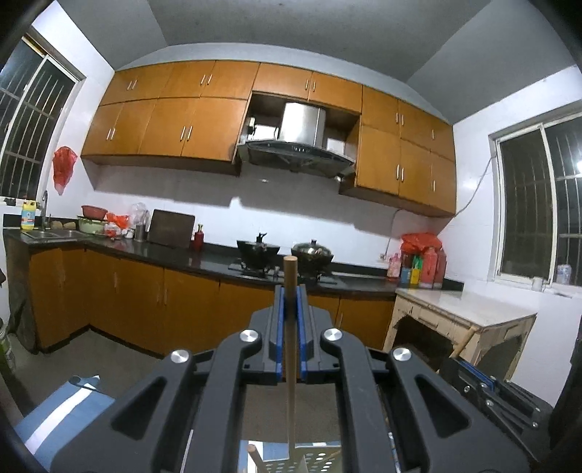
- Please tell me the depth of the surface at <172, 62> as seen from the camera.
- Approx. 1401 millimeters.
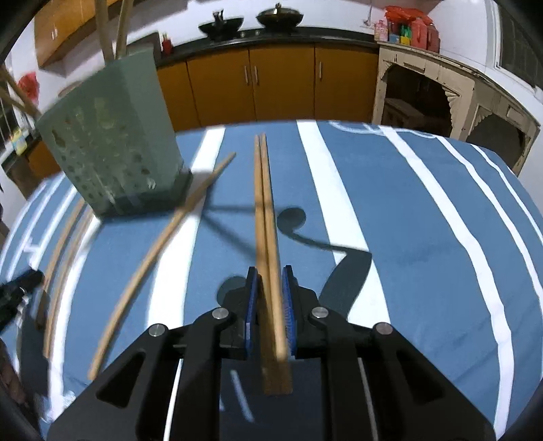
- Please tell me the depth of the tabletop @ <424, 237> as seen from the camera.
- Approx. 146 millimeters.
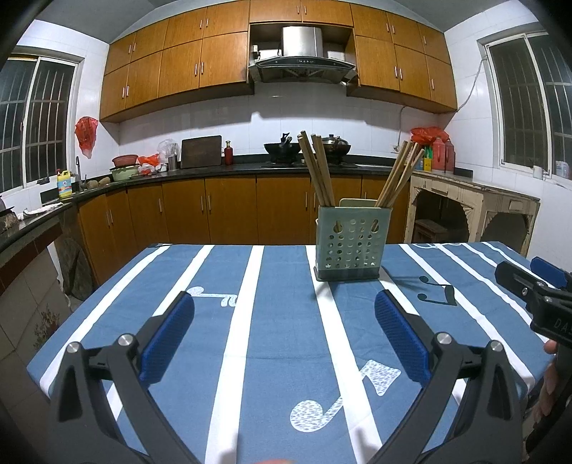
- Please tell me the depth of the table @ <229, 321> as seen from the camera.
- Approx. 300 millimeters.
